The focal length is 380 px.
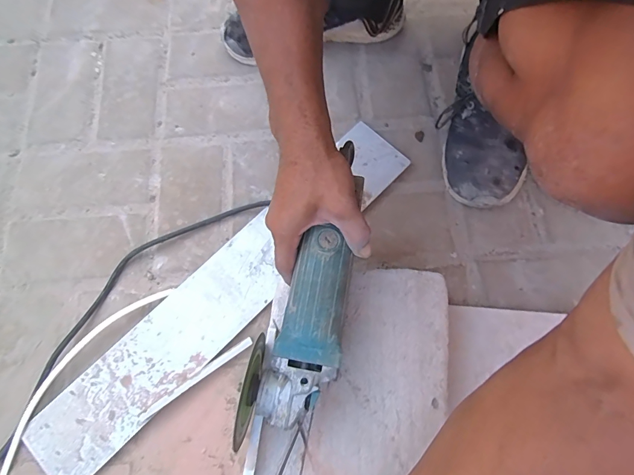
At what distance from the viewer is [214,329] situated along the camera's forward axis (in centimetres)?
47.7

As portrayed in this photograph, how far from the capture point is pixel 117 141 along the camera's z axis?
1.894 feet

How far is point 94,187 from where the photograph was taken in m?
0.545

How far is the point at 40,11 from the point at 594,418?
0.920 metres

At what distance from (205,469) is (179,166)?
1.333 ft

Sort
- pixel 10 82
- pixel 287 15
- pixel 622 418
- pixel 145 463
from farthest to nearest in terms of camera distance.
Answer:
1. pixel 10 82
2. pixel 145 463
3. pixel 287 15
4. pixel 622 418

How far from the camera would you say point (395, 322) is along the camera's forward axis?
41.2 cm

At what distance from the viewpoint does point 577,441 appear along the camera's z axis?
0.211 meters

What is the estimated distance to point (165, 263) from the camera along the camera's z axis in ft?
1.702

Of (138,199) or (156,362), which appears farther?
(138,199)

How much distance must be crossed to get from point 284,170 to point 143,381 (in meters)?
0.320

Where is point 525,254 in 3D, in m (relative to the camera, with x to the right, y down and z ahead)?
(0.282, 0.022, 0.509)

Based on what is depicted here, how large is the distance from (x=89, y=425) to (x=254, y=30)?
470mm

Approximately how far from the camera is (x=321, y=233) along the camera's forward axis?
358mm

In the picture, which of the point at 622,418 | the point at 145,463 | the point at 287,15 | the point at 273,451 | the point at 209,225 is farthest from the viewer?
the point at 209,225

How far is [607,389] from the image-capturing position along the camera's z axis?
20.9cm

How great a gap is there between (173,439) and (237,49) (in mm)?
560

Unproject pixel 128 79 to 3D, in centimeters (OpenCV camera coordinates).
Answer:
(-30.8, -25.8, 62.2)

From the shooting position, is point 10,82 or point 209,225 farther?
point 10,82

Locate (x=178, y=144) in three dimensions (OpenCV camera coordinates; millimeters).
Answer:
(-212, -142, 579)

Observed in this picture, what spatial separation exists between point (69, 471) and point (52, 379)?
0.350 feet

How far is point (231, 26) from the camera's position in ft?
1.958
